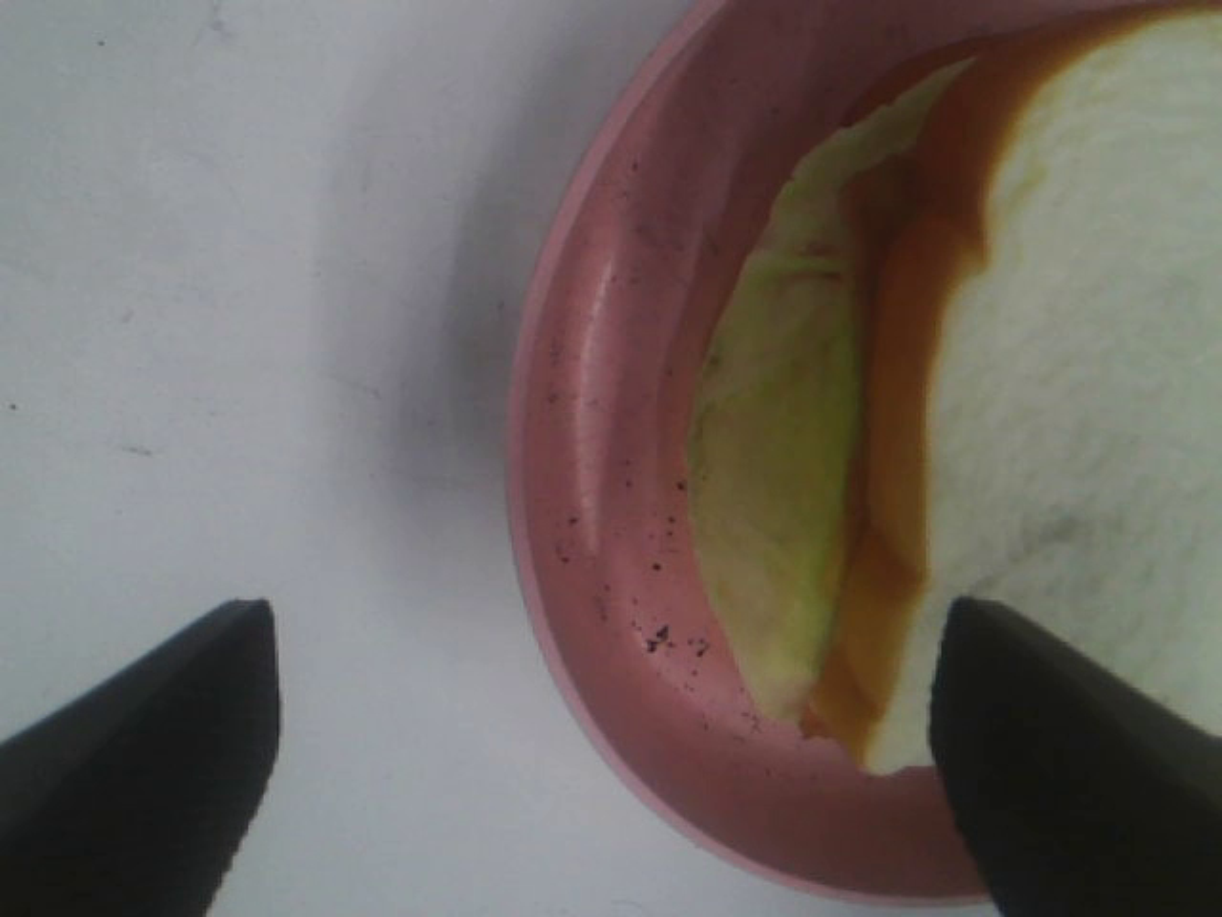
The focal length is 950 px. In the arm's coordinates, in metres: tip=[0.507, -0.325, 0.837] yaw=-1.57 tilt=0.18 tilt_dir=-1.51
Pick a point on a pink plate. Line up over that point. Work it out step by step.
Pink plate: pixel (583, 497)
Where the gripper would land: (541, 462)
Offset right in the image ≈ 0.009 m
Offset up in the image ≈ -0.012 m
Image right, in the arm's axes = (cos(yaw), sin(yaw)) = (cos(-1.57), sin(-1.57)) = (0.001, -1.000)
Image up, in the arm's axes = (-sin(yaw), cos(yaw)) = (1.000, 0.001)
Move = offset right × image right + offset up × image up = 0.009 × (0.001, -1.000) + (-0.012) × (1.000, 0.001) = (-0.012, -0.009) m
Target = tip + move = (0.507, -0.325) + (-0.012, -0.009) = (0.495, -0.334) m
Length of the move = √((-0.012)² + (-0.009)²) = 0.015 m
Lined up before the move (within 0.02 m)? 0.015 < 0.02, so yes
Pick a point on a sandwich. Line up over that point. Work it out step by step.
Sandwich: pixel (1089, 383)
Where the gripper would land: (541, 462)
Offset right in the image ≈ 0.089 m
Offset up in the image ≈ 0.022 m
Image right, in the arm's axes = (cos(yaw), sin(yaw)) = (cos(-1.57), sin(-1.57)) = (0.001, -1.000)
Image up, in the arm's axes = (-sin(yaw), cos(yaw)) = (1.000, 0.001)
Move = offset right × image right + offset up × image up = 0.089 × (0.001, -1.000) + 0.022 × (1.000, 0.001) = (0.022, -0.089) m
Target = tip + move = (0.507, -0.325) + (0.022, -0.089) = (0.529, -0.414) m
Length of the move = √(0.022² + (-0.089)²) = 0.092 m
Lined up before the move (within 0.02 m)? 0.092 ≥ 0.02, so no
